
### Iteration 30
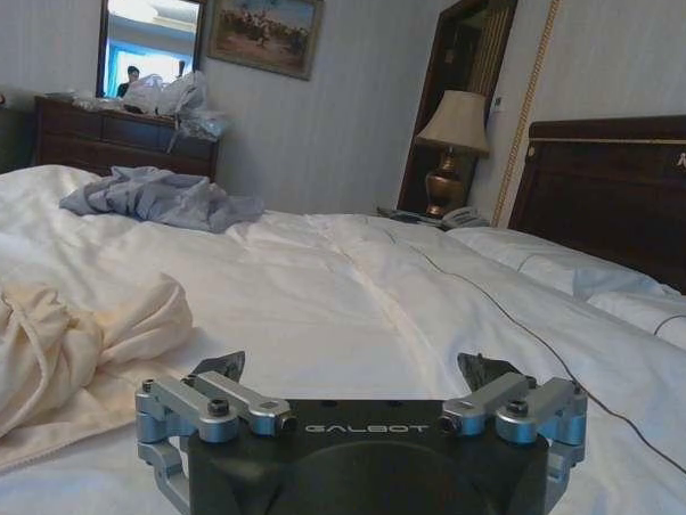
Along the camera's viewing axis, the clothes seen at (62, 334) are 0.45 metres out.
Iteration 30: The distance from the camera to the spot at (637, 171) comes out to 1.61 metres.
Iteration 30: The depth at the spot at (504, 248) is 1.67 metres.

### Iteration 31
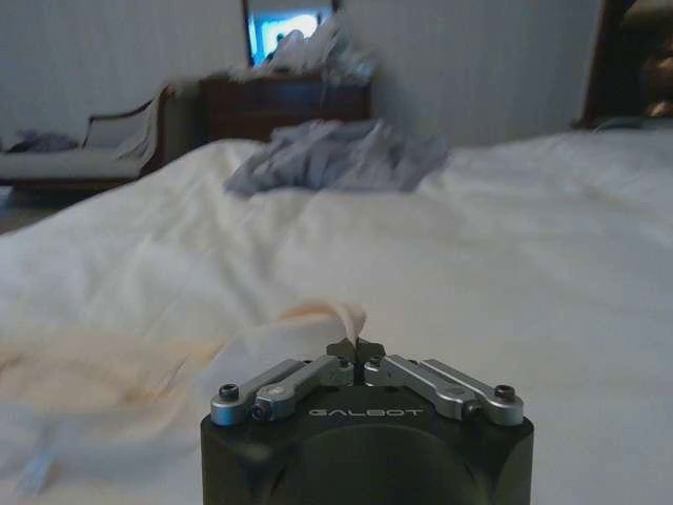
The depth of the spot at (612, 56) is 2.77 metres.
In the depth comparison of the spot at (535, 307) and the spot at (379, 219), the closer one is the spot at (535, 307).
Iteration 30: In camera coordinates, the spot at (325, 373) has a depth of 0.57 metres.
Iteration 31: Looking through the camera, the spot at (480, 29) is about 2.94 metres away.
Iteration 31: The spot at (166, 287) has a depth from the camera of 0.48 metres.
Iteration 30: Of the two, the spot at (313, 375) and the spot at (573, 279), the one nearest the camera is the spot at (313, 375).
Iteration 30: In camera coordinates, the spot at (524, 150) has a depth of 2.33 metres.
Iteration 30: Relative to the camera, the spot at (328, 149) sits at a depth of 3.77 metres.
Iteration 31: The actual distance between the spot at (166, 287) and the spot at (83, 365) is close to 0.15 metres.
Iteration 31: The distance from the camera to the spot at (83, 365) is 0.33 metres.
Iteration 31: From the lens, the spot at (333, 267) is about 0.52 metres away.
